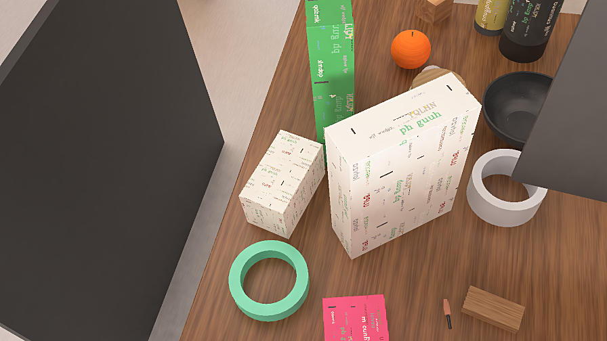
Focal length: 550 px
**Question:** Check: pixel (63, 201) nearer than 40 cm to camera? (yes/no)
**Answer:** No

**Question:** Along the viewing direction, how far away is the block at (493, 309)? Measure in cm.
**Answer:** 69.8 cm

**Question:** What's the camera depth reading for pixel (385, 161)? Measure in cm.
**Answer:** 59.8 cm

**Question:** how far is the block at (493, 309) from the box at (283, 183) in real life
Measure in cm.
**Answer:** 31.4 cm

